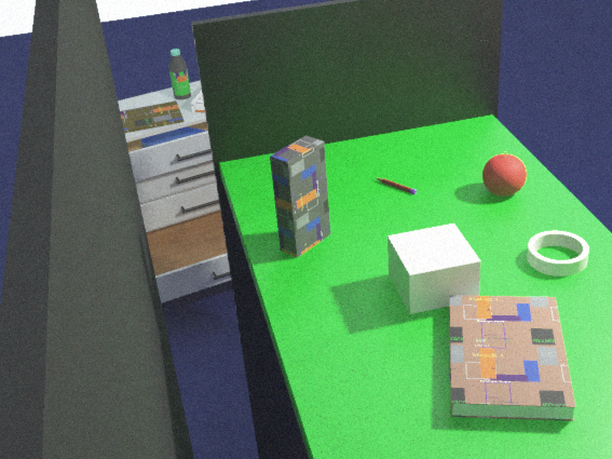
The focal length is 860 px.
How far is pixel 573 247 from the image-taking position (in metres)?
1.382

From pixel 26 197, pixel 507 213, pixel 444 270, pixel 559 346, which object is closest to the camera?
pixel 26 197

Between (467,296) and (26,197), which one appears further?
(467,296)

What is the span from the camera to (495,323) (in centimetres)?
120.9

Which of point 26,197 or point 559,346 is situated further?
point 559,346

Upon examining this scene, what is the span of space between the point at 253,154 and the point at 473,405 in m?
0.823

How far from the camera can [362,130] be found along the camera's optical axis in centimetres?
177.0

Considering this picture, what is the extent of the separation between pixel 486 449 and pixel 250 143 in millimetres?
879

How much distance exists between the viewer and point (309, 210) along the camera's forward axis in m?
1.410

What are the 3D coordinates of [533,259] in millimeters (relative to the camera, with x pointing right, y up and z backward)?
(359, -48, -1346)

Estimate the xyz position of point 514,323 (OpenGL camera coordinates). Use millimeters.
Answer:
(295, -133, -1205)

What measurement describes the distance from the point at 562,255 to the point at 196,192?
1672 millimetres

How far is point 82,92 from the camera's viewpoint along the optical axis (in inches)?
31.02

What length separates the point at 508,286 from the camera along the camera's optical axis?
131.7cm

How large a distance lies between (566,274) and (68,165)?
964 millimetres

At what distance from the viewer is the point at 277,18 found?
63.31 inches

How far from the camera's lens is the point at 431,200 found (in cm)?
155.0
